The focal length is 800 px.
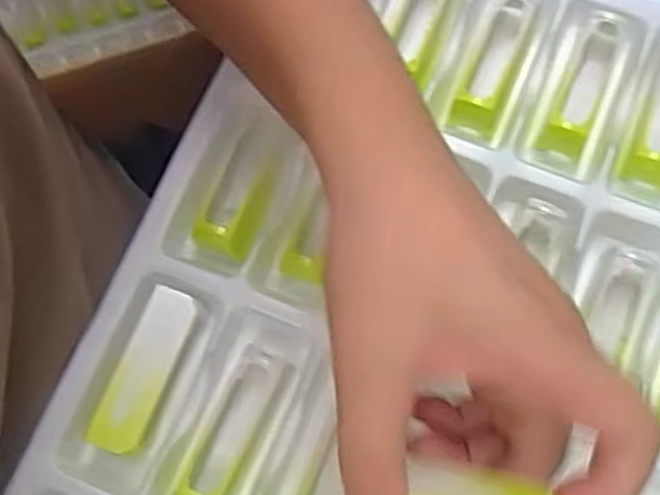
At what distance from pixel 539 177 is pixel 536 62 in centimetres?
7.3

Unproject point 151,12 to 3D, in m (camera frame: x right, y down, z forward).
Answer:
(-0.285, -0.378, 1.308)

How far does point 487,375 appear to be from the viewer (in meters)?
0.240

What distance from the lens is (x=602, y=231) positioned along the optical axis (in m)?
0.396

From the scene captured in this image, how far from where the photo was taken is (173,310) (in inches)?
15.28

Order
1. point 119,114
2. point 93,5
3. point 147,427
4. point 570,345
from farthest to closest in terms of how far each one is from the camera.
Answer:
1. point 93,5
2. point 119,114
3. point 147,427
4. point 570,345

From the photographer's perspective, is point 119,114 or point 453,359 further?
point 119,114

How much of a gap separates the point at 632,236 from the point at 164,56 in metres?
0.509

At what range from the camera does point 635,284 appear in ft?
1.276

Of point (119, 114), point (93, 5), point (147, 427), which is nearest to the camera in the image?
point (147, 427)

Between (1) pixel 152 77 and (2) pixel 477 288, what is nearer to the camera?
(2) pixel 477 288

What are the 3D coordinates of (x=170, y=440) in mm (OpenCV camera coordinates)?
(-76, 92, 384)

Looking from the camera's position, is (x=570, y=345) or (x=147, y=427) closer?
(x=570, y=345)

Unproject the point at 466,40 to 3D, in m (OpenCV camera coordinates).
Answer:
(0.076, -0.115, 0.442)

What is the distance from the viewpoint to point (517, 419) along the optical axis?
260 millimetres

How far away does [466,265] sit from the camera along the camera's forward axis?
0.778ft

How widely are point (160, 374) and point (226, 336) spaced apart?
0.035 m

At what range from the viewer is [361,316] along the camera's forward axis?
0.249 metres

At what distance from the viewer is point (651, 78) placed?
1.386 ft

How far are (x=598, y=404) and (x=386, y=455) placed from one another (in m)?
0.067

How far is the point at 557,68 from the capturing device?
43.3cm

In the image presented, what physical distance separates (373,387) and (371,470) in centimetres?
2.7

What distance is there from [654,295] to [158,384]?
0.244 meters
